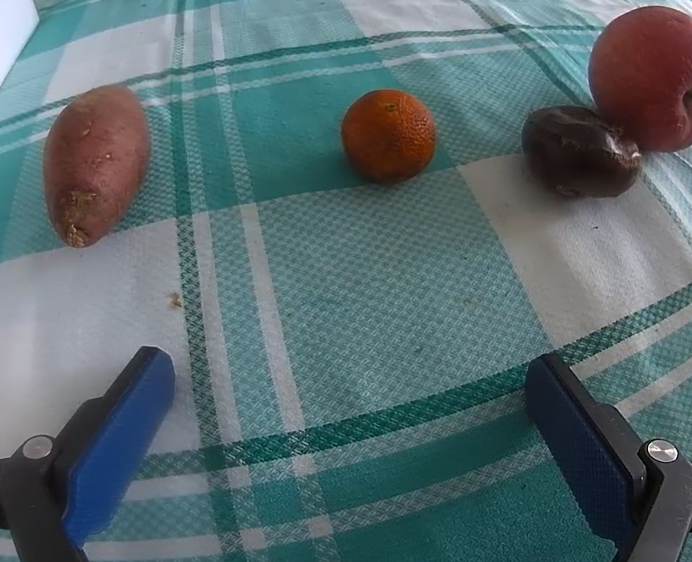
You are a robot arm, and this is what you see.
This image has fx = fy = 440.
Between the spot at pixel (600, 467) and the spot at pixel (231, 420), the one lying at greater depth is the spot at pixel (231, 420).
The range from the camera to the spot at pixel (497, 406) is eleven centimetres.
The range from the camera to the spot at pixel (459, 86) is eighteen centimetres.
Taking depth into account, the spot at pixel (600, 467) and the spot at pixel (477, 293) are seven centimetres apart.
